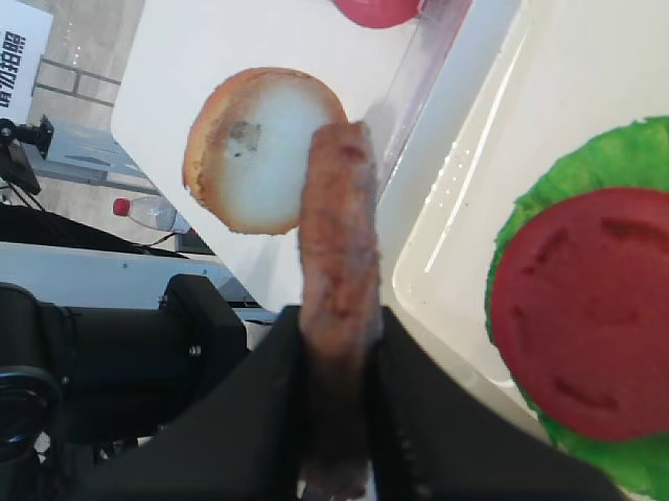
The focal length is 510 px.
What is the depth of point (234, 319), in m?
0.411
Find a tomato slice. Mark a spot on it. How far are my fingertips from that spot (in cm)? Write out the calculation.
Where the fingertips would meet: at (335, 339), depth: about 12.2 cm
Tomato slice: at (581, 286), depth: about 17.9 cm
Ahead = object depth - fingertip depth = 17.9 - 12.2 = 5.7 cm
Right of the fingertips: about 8.6 cm
Down from the fingertips: about -0.7 cm
Distance = sqrt(ahead^2 + right^2 + down^2) = sqrt(5.7^2 + 8.6^2 + (-0.7)^2) = 10.3 cm
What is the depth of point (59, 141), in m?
1.095
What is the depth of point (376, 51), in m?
0.310
